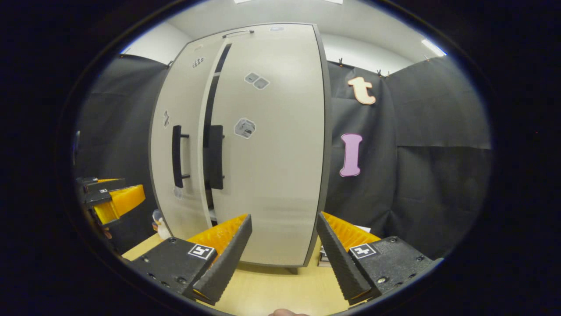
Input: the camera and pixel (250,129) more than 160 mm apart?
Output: Yes.
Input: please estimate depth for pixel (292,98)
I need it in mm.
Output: 243 mm.
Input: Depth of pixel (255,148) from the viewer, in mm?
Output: 257 mm.
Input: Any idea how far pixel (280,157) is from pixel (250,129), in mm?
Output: 82 mm.
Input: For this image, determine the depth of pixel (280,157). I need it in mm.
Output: 261 mm.
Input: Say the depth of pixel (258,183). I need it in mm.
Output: 270 mm.
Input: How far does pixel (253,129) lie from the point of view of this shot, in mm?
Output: 251 mm.
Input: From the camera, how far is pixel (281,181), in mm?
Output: 270 mm.
